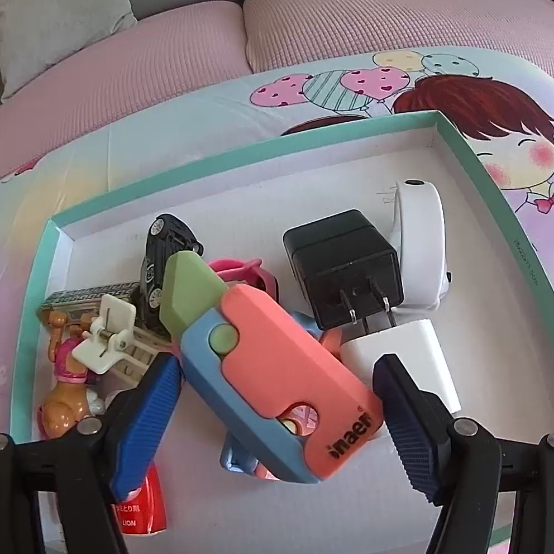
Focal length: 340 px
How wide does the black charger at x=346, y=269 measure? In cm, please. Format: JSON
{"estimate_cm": 4.0}
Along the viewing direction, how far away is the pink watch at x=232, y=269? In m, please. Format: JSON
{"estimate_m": 0.165}
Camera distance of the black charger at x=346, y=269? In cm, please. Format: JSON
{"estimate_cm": 13.5}
